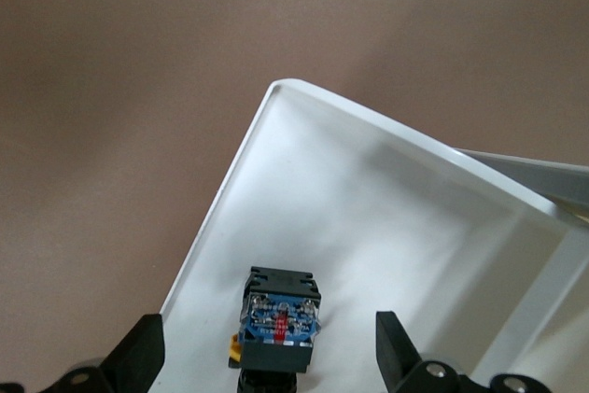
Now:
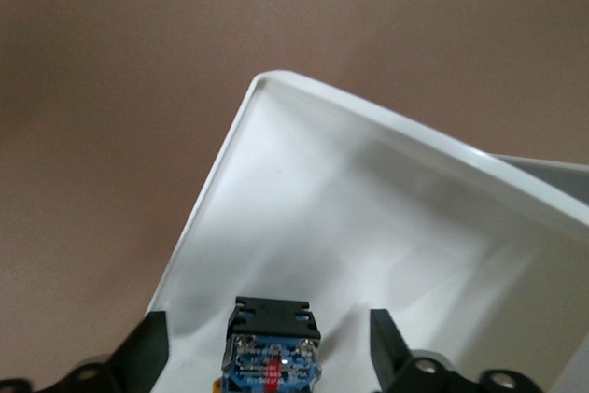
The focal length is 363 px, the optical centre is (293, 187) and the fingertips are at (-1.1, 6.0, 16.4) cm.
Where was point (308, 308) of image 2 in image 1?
[311, 277]
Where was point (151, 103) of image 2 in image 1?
[177, 101]
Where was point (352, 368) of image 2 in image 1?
[347, 330]
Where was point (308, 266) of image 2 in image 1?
[312, 242]
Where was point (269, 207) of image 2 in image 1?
[280, 191]
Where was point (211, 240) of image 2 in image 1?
[232, 219]
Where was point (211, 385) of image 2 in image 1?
[230, 338]
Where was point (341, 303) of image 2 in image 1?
[341, 277]
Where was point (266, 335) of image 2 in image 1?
[276, 294]
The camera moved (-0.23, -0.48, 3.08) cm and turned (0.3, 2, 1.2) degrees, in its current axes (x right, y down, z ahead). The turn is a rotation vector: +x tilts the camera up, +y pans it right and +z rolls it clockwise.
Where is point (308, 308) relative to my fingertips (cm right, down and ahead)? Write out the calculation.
Match in image 1: (311, 277)
Lens distortion: small
Without the rotation = (311, 277) rotated by (-0.3, -2, -1.2) degrees = (300, 279)
Shift in y = 279 − 308 = -29 px
Pixels from centre = 279 − 187 = 92 px
Depth = (focal length × move down − pixels from centre × move ahead) / shift = (363 × (-0.48) − 92 × 3.08) / (-29) = (-174.24 − 283.36) / (-29) = -457.6 / (-29) = 15.8 cm
Right of the camera = (x − centre x) × depth / focal length = (308 − 293) × 15.8 / 363 = 0.7 cm
Down from the camera = (y − centre y) × depth / focal length = (308 − 187) × 15.8 / 363 = 5.3 cm
From the fingertips = (right, down, depth) − fingertips = (0.7, 5.3, 15.8) − (-1.1, 6.0, 16.4) = (1.8, -0.7, -0.6) cm
Is that point where the fingertips would close? yes
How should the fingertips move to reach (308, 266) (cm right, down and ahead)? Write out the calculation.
Match in image 1: (312, 242)
Lens distortion: small
Without the rotation = (312, 242) rotated by (-0.3, -2, -1.2) degrees = (300, 244)
Shift in y = 244 − 266 = -22 px
Pixels from centre = 244 − 187 = 57 px
Depth = (focal length × move down − pixels from centre × move ahead) / shift = (363 × (-0.48) − 57 × 3.08) / (-22) = (-174.24 − 175.56) / (-22) = -349.8 / (-22) = 15.9 cm
Right of the camera = (x − centre x) × depth / focal length = (308 − 293) × 15.9 / 363 = 0.7 cm
Down from the camera = (y − centre y) × depth / focal length = (266 − 187) × 15.9 / 363 = 3.5 cm
From the fingertips = (right, down, depth) − fingertips = (0.7, 3.5, 15.9) − (-1.1, 6.0, 16.4) = (1.8, -2.5, -0.5) cm
Is that point where the fingertips would close? no
